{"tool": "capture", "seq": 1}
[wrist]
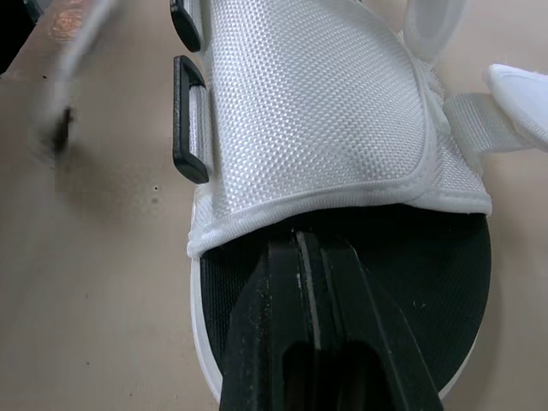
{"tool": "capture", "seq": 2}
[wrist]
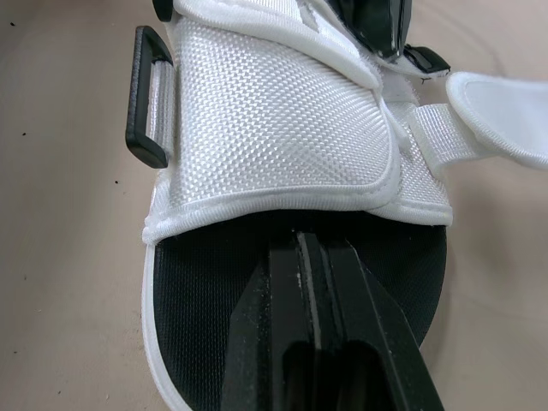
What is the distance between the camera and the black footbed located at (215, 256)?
Roughly 91mm.

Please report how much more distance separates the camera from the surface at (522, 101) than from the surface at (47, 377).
Roughly 32mm.

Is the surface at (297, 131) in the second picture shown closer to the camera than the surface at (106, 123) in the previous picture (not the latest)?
Yes.

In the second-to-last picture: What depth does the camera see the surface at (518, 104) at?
Roughly 115mm.

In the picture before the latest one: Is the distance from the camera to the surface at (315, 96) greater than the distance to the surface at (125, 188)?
No.

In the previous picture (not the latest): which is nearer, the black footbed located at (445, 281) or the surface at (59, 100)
The black footbed located at (445, 281).

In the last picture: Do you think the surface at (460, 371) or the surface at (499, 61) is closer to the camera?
The surface at (460, 371).

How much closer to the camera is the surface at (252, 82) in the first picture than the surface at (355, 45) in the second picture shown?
21mm.

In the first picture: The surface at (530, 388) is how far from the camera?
Roughly 113mm.

